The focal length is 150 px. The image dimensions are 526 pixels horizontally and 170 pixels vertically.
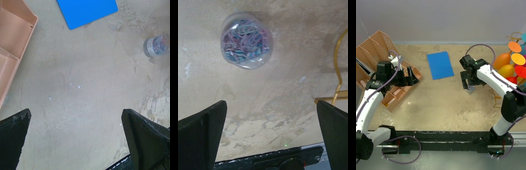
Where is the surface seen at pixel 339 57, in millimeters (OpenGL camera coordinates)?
(140, 51, -272)

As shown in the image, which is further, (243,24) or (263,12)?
(263,12)

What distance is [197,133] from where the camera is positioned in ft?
0.31

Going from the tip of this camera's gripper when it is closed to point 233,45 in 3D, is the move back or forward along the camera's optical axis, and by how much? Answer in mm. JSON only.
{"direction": "forward", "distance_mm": 31}

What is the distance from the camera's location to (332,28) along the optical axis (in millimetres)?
239

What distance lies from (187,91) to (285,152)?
0.28m

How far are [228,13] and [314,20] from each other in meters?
0.12

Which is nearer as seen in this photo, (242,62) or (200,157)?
(200,157)

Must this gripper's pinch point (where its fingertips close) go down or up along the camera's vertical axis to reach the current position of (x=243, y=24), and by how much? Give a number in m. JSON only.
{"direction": "up", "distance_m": 0.086}

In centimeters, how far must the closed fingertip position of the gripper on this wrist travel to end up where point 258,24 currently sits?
9.4

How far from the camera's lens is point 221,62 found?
0.23 metres

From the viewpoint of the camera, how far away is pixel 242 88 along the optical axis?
0.26 metres

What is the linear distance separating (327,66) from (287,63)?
8.2cm

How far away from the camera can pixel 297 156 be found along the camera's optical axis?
0.40 metres

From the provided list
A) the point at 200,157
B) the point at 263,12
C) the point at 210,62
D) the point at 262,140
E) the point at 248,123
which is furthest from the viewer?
the point at 262,140

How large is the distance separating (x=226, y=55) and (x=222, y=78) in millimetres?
66

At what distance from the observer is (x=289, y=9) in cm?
21.0

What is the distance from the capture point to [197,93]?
0.814 feet

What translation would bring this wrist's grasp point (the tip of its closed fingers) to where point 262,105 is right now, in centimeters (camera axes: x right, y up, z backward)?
(-0.9, -2.2, -14.3)

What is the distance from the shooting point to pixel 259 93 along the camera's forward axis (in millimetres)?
275

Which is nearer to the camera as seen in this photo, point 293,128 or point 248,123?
point 248,123

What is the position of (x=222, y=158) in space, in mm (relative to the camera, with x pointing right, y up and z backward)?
(-92, -167, -349)

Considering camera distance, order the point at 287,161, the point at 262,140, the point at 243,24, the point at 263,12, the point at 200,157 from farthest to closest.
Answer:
the point at 287,161, the point at 262,140, the point at 263,12, the point at 243,24, the point at 200,157

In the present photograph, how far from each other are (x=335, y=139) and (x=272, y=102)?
19.4 cm

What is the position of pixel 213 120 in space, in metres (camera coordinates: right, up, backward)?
(-0.037, -0.027, -0.118)

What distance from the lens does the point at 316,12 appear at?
0.22 meters

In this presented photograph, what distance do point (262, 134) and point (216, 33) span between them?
22.8 centimetres
